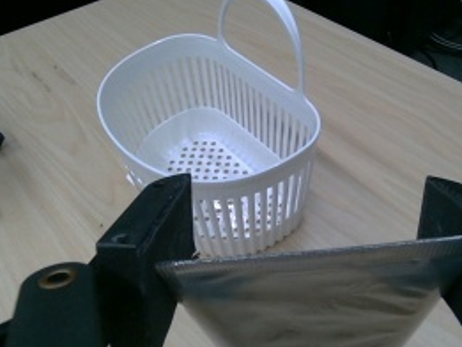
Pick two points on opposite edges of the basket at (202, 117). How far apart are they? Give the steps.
Physical size ≈ 17.6 cm
Opposite edges: (172, 35), (294, 227)
Size in the image = √((294 - 172)² + (227 - 35)²) = 227 px
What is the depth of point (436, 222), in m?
0.096
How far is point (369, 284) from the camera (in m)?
0.074
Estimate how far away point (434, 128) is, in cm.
38.1
